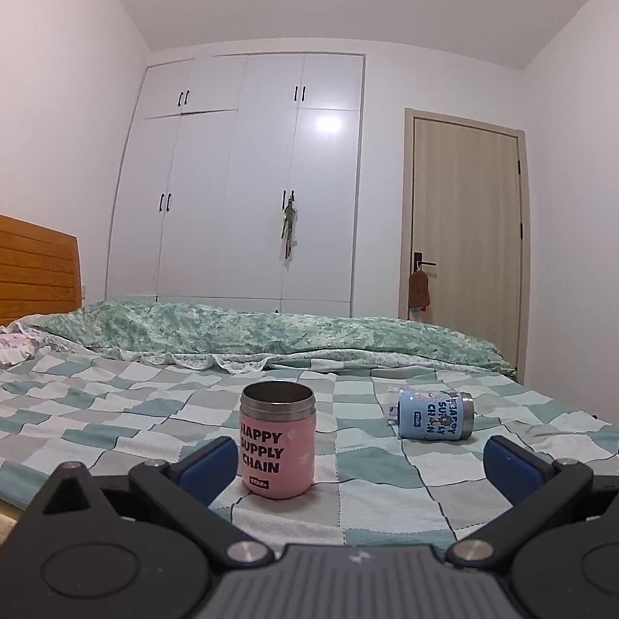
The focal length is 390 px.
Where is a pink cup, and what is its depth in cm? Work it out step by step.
Pixel: (275, 467)
Endpoints: (240, 438), (314, 441)
Span in pixels = sqrt((314 - 240)**2 + (441 - 438)**2) = 74 px
Real span ~ 7.6 cm
Depth = focal length * real span / span in pixels = 390 * 7.6 / 74 = 40.1 cm
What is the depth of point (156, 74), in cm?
208.8
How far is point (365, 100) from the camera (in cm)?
228.4
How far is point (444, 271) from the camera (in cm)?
243.1
